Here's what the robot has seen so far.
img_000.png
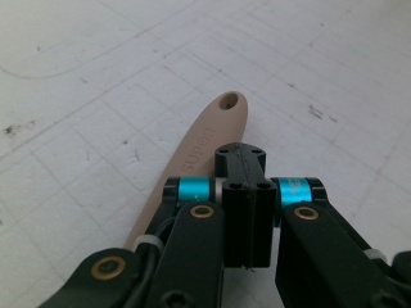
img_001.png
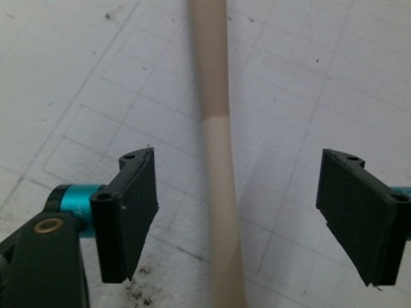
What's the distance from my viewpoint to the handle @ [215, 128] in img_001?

15.3 centimeters

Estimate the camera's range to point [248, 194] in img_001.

14.5 centimeters

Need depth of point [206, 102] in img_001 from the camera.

15.7 centimeters

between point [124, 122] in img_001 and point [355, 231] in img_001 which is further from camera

point [124, 122] in img_001

